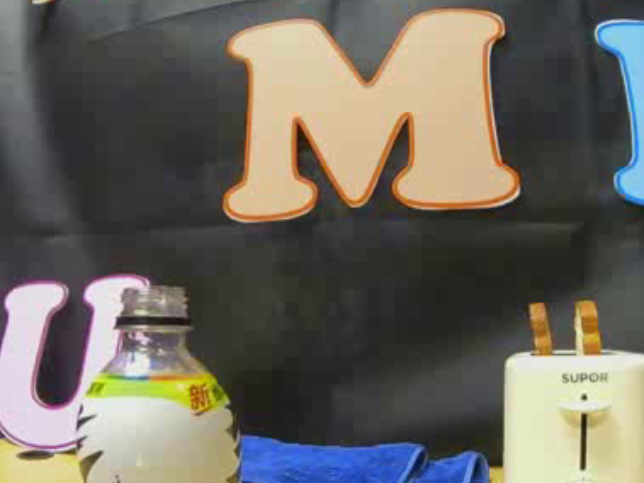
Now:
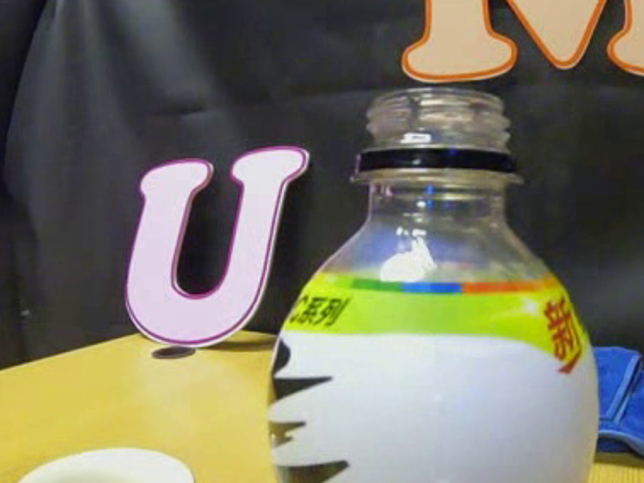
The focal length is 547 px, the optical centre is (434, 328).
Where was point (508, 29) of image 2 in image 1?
[311, 172]
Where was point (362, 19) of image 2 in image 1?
[196, 157]
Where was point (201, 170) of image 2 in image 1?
[58, 292]
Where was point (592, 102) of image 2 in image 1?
[378, 235]
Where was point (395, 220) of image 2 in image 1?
[132, 349]
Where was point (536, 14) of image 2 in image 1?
[334, 157]
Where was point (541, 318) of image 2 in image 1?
[185, 392]
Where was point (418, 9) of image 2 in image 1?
[240, 152]
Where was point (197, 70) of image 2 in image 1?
[59, 194]
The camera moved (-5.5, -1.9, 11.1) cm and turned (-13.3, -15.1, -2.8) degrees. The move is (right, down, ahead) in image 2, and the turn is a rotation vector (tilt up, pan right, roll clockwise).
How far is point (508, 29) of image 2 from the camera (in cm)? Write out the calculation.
Same point in image 1: (311, 172)
Lens distortion: too large to triangulate
Depth ≈ 50.7 cm
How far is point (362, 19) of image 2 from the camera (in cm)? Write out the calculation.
Same point in image 1: (196, 157)
Lens distortion: too large to triangulate
Depth ≈ 57.6 cm
